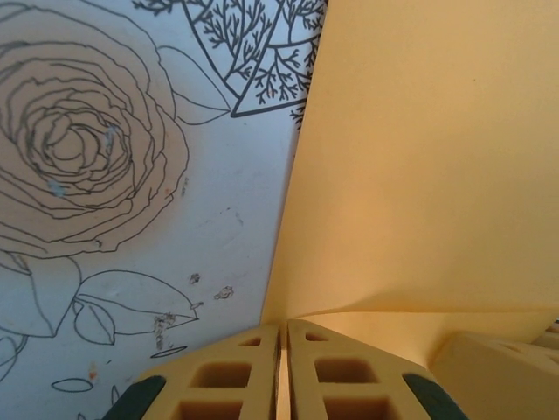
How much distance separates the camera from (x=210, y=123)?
0.065 meters

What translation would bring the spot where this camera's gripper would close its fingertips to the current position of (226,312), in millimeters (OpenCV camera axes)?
(-14, -10, -11)

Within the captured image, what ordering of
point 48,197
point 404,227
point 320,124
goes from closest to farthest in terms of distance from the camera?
point 48,197 → point 320,124 → point 404,227

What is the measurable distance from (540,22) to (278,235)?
0.096 metres

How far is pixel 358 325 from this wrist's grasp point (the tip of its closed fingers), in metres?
0.026

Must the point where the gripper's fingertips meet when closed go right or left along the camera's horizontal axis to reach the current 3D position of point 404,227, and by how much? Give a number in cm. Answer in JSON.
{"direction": "right", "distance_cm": 3.6}

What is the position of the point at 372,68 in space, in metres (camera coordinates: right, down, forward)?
(0.022, -0.032, 0.079)

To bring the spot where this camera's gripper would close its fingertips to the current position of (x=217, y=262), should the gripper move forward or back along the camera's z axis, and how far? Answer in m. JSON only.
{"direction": "back", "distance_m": 0.018}

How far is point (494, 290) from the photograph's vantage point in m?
0.132

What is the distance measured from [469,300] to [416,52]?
0.093 metres

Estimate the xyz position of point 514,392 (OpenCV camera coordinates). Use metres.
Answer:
(0.062, 0.047, 0.089)

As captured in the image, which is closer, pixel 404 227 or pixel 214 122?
pixel 214 122

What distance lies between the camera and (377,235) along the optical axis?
0.097m

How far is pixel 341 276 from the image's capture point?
0.096 m

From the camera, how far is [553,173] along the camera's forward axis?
0.124 m

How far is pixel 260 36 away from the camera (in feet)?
0.209

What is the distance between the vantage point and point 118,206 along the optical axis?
6.1cm

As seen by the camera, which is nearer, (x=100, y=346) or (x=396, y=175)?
(x=100, y=346)

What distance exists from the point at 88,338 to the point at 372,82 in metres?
0.082

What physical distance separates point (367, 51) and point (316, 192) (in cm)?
3.4

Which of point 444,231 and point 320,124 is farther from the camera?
point 444,231

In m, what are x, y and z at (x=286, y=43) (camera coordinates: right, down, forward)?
(0.002, -0.033, 0.067)

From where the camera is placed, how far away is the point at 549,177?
0.124 meters

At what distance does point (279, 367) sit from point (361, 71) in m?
0.073

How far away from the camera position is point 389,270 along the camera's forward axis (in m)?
0.103

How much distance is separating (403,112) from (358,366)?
0.061 m

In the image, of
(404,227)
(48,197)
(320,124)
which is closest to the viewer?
(48,197)
